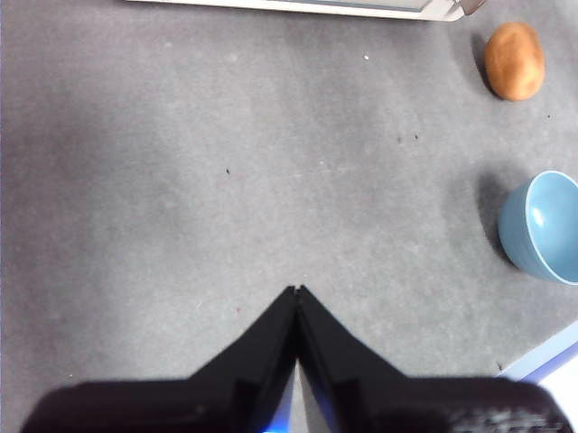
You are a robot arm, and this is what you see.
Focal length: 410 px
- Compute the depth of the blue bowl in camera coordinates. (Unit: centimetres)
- The blue bowl sits about 47.4 centimeters away.
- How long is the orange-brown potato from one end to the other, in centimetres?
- Roughly 9.2 centimeters at its longest.
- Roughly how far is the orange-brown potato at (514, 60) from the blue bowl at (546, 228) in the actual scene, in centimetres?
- ~19.7 centimeters
